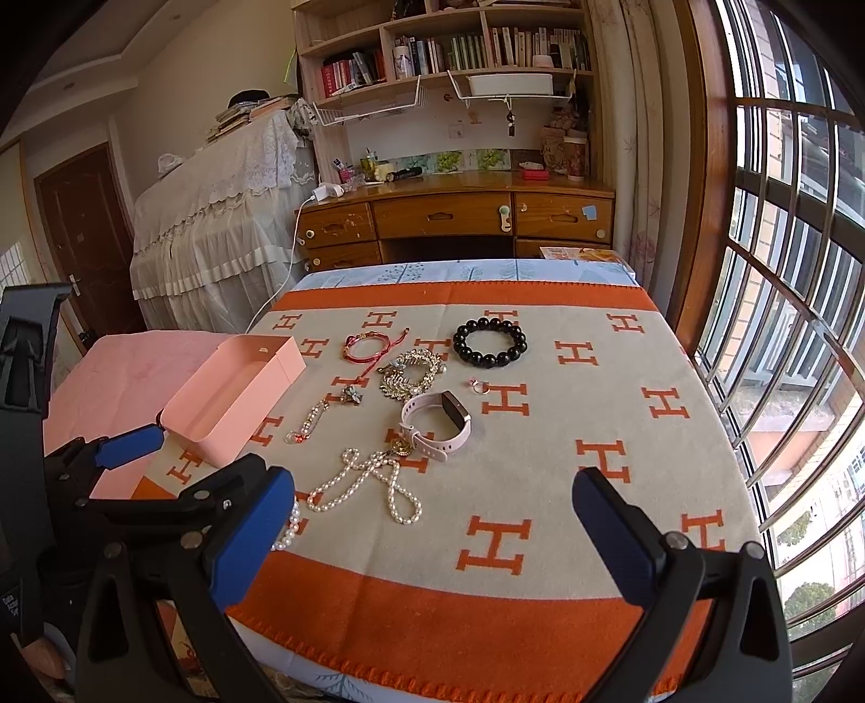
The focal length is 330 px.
Query: To approach the pink box @ (220, 420), should a gripper at the image's centre head left or right in the picture?
Result: Left.
Query: Moving the pink box @ (220, 420) the greatest distance sideways to touch a side border, which border, left or right, would it touch?
Result: Right.
